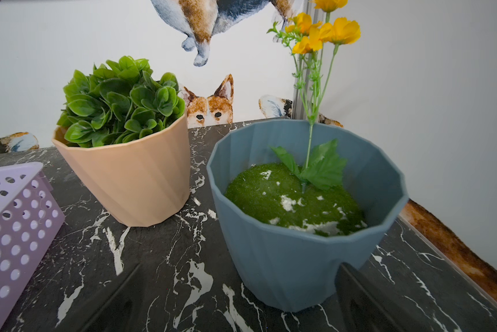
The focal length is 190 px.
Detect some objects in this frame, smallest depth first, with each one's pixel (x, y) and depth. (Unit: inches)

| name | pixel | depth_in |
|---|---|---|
| blue flower pot | [287, 270] | 4.5 |
| yellow artificial flower | [313, 42] | 6.4 |
| yellow artificial flower | [342, 31] | 6.6 |
| yellow artificial flower | [303, 22] | 7.2 |
| green artificial plant | [121, 102] | 7.8 |
| peach flower pot | [144, 182] | 8.1 |

